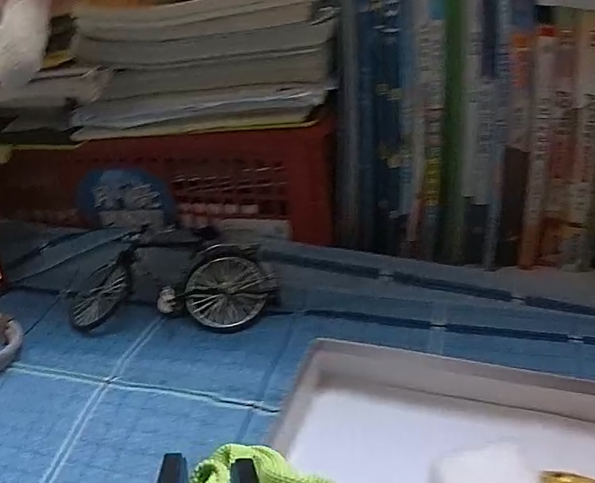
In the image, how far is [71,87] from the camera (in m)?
0.422

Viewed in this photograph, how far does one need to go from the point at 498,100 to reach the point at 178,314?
1.010ft

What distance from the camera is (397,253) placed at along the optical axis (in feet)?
1.650

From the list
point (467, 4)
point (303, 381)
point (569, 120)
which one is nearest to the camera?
point (303, 381)

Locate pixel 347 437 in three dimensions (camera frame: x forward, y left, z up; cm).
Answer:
(35.4, -3.3, -11.9)

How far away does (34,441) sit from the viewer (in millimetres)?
362

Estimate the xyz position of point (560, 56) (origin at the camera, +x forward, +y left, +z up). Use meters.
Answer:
(0.408, -0.202, 0.144)

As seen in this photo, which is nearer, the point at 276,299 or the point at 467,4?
the point at 467,4

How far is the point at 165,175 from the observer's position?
0.502 metres

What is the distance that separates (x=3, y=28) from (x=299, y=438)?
0.380 meters

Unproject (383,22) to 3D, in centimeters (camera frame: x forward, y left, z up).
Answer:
(40.4, -6.5, 15.6)

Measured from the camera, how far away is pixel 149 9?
0.413 meters

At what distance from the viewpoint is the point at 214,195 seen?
0.496m

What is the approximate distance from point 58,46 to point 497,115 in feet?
1.163

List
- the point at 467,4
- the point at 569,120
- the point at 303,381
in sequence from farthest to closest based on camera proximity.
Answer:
the point at 569,120 → the point at 467,4 → the point at 303,381

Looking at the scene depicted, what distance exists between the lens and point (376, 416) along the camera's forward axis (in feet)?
1.201

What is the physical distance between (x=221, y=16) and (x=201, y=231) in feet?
0.611

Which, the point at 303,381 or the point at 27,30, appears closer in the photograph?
the point at 303,381

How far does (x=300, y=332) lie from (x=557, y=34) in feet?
0.989

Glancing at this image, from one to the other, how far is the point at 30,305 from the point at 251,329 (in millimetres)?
212

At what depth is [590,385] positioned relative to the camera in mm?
335

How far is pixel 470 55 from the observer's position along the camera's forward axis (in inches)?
16.60

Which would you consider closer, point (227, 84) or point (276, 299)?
point (227, 84)
